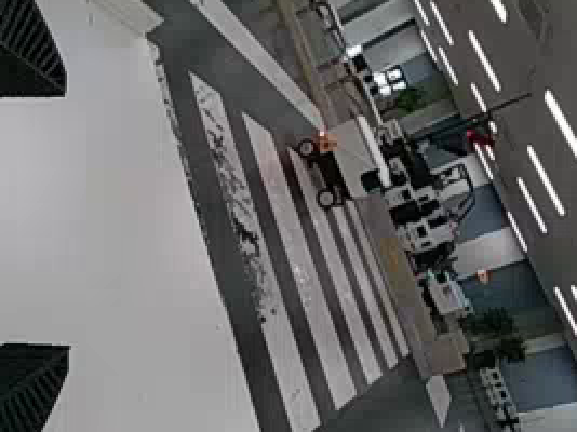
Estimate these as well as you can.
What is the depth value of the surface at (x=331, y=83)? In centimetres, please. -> 733.8 cm
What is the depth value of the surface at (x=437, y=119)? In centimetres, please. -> 1461.6 cm
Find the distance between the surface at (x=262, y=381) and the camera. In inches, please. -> 90.4 in
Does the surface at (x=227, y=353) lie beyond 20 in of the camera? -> Yes
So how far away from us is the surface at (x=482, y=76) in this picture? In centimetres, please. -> 921.6 cm
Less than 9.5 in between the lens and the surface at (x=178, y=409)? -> No
